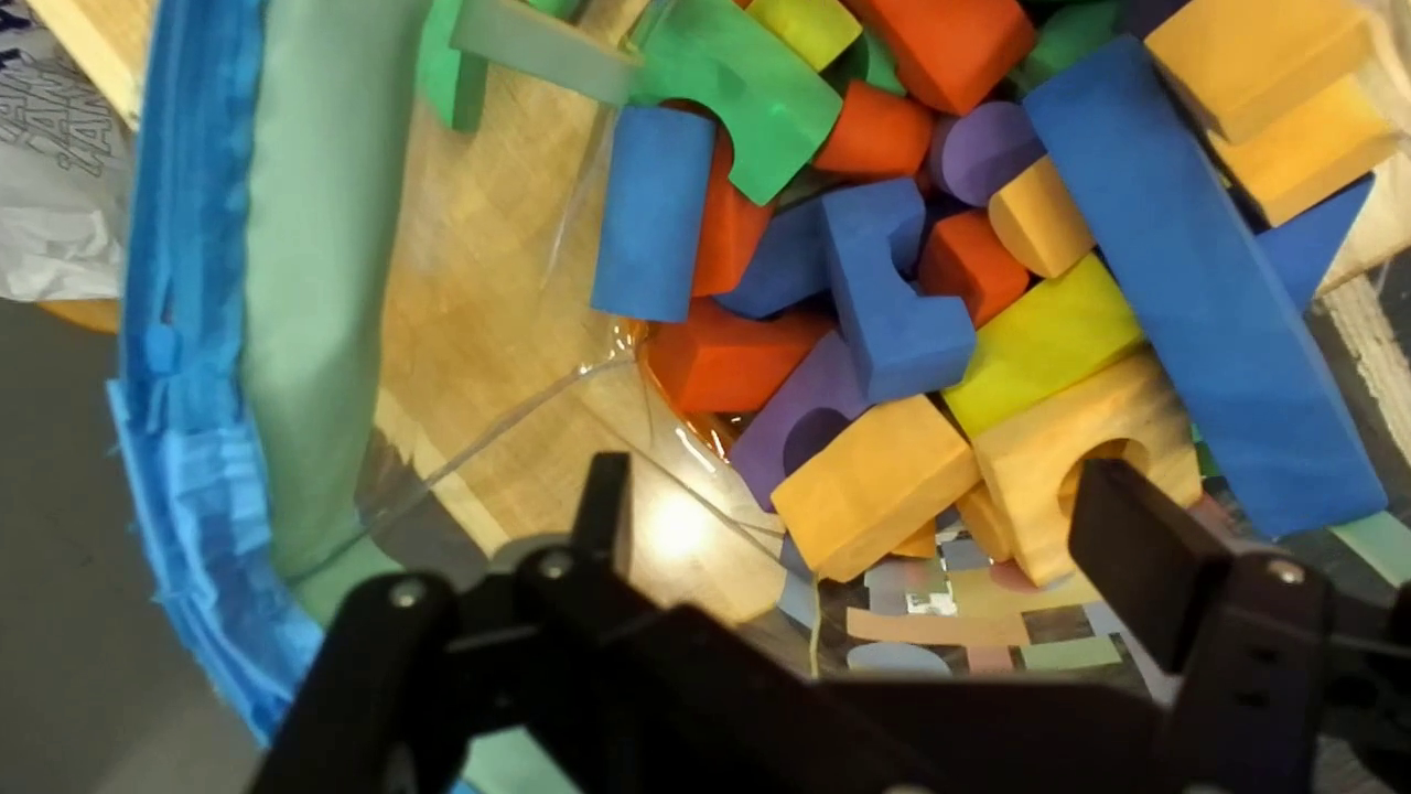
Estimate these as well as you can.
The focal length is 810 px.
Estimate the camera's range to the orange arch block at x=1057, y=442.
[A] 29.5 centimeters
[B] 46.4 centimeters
A
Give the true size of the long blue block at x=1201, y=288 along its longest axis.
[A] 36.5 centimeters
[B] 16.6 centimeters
B
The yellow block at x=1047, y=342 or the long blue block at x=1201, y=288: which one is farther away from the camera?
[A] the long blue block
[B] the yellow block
B
